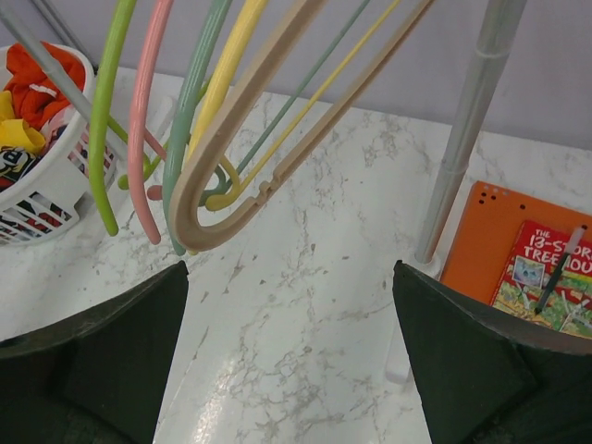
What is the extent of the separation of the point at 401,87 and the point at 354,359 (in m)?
0.482

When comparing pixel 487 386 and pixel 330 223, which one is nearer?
pixel 487 386

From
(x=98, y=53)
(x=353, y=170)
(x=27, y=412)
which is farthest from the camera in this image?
(x=98, y=53)

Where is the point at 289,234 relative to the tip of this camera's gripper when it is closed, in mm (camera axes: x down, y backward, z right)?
(-1, -471, -5)

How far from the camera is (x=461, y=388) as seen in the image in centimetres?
9.0

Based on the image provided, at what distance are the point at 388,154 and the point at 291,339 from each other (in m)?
0.373

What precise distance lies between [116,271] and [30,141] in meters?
0.269

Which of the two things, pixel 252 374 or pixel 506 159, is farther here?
pixel 506 159

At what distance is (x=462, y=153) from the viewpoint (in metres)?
0.309

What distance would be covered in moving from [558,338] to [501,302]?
47.8cm

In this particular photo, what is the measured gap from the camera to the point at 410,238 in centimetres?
58.4

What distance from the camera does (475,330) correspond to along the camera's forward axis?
8.2cm

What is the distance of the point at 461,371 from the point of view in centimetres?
9.0

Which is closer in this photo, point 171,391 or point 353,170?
point 171,391

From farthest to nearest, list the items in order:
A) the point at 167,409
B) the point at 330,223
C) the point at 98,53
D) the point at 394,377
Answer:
the point at 98,53 → the point at 330,223 → the point at 167,409 → the point at 394,377

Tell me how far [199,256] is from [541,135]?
0.640 metres

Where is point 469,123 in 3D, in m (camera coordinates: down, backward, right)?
(-0.077, -0.280, 0.136)

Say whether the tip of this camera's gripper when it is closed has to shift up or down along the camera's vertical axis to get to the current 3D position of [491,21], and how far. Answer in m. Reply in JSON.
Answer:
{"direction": "up", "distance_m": 0.143}

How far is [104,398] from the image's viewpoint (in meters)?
0.084

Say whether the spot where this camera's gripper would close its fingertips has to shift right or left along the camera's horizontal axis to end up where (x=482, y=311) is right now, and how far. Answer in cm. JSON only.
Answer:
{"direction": "right", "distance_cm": 5.1}

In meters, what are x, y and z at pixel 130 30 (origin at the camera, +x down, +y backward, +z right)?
(-0.428, -0.798, -0.365)

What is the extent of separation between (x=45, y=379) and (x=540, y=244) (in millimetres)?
605

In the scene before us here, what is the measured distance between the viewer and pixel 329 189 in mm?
652

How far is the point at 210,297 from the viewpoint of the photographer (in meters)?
0.586

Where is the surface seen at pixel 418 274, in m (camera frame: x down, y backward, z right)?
(0.018, -0.128, 0.044)

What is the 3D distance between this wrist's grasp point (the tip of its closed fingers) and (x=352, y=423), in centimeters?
41.3

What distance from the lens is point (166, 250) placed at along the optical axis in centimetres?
64.0
